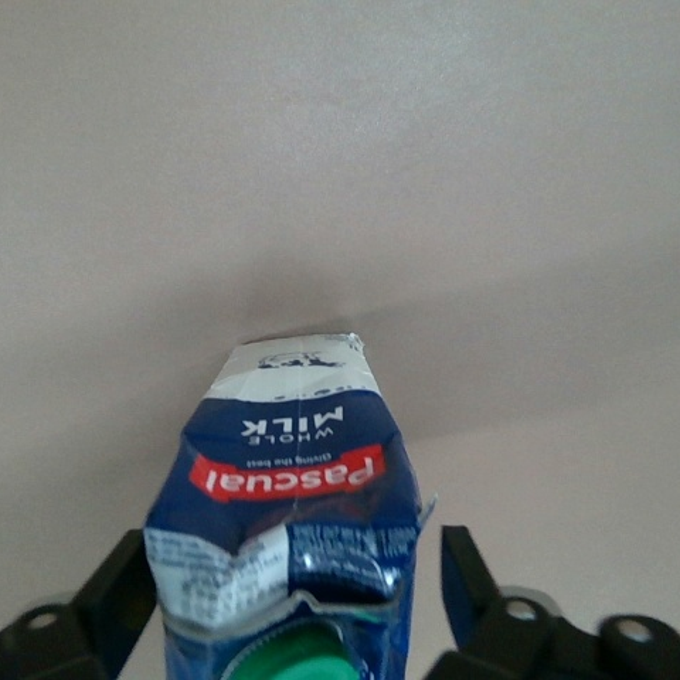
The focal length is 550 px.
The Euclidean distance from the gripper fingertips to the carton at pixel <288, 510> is 34 millimeters.
